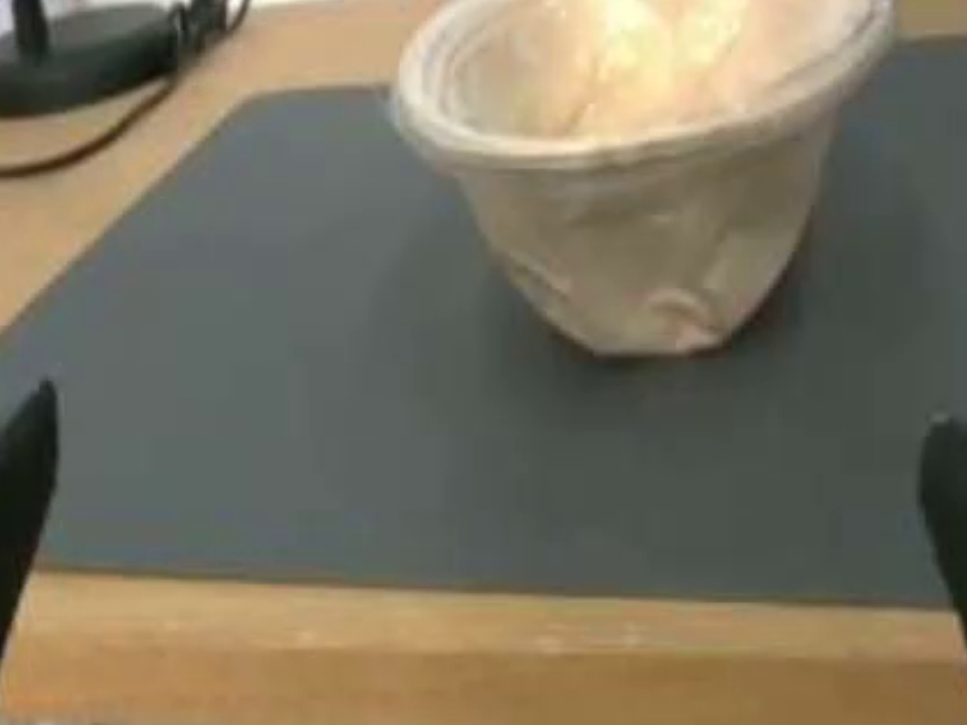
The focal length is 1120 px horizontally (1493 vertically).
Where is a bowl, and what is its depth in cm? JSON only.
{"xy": [642, 146], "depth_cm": 27.0}
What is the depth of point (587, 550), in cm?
28.7
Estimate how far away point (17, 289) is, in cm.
48.6
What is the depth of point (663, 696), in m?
0.261
